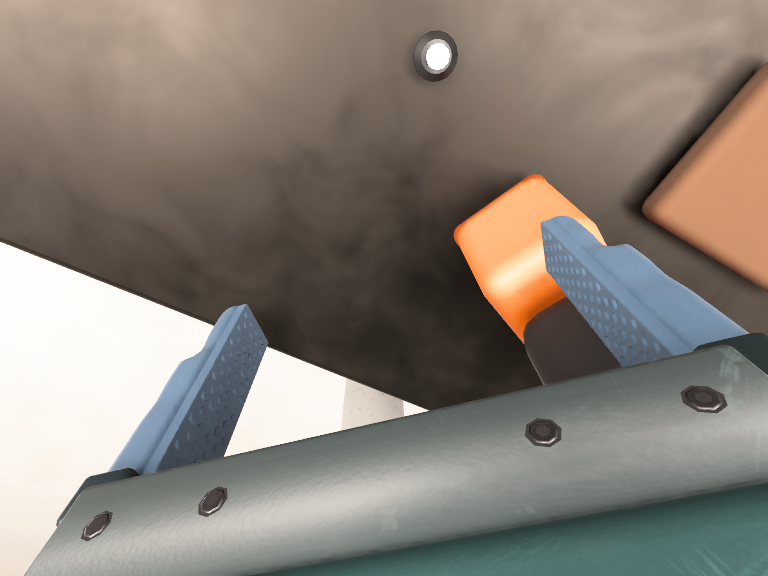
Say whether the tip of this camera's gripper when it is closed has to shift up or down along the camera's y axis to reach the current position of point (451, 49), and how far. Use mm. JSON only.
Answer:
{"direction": "up", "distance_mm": 123}

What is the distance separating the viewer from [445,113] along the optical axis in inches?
9.34

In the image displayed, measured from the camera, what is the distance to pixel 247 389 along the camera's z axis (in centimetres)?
13.9

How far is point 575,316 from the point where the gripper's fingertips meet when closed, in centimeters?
8.1

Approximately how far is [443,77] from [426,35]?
22 millimetres

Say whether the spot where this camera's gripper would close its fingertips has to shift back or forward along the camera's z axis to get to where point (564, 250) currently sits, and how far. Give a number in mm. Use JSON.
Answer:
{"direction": "back", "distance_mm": 30}

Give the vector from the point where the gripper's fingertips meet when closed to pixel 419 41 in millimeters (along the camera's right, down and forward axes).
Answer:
(15, -128, 60)

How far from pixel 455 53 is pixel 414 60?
0.022m

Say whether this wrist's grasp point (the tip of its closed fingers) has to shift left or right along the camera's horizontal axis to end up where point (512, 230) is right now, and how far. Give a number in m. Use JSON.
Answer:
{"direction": "right", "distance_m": 0.060}

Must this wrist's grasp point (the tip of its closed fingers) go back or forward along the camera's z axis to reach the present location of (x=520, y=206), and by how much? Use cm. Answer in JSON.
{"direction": "forward", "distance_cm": 5.8}

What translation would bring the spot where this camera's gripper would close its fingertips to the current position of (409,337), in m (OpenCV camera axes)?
(0.016, 0.039, 0.163)

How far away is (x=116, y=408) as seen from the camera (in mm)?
1509

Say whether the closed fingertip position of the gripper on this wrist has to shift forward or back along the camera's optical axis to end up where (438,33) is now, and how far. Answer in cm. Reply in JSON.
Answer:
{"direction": "forward", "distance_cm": 5.7}

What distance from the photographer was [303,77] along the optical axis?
0.747 feet

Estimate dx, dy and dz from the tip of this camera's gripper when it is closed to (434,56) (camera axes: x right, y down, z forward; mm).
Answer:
(22, -118, 55)

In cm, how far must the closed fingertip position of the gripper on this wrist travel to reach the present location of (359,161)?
12.6

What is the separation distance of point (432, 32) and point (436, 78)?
0.070 feet

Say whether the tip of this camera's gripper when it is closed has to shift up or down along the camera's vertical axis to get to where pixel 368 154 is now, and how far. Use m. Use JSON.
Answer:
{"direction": "up", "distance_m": 0.081}

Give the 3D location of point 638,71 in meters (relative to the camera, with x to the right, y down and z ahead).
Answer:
(0.142, -0.121, 0.227)

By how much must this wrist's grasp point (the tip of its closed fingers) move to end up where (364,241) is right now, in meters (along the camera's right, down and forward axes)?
(-0.017, -0.031, 0.123)
